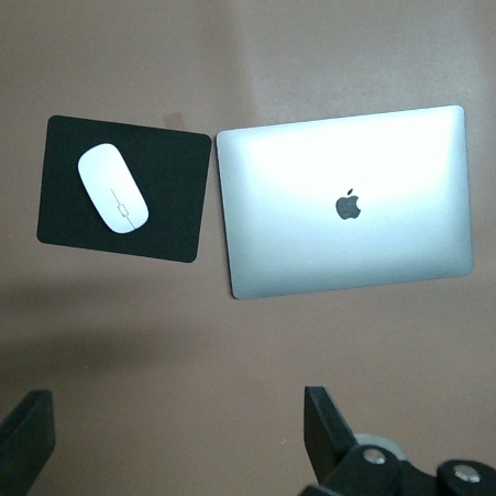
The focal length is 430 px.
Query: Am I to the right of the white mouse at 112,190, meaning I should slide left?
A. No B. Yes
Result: B
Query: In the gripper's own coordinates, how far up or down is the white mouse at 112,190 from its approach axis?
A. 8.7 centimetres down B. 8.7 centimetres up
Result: B
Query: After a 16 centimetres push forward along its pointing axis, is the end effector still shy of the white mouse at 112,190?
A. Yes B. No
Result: A
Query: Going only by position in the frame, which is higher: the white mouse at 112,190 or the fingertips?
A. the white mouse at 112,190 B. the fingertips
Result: A
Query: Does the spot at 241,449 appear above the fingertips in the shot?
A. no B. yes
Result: A
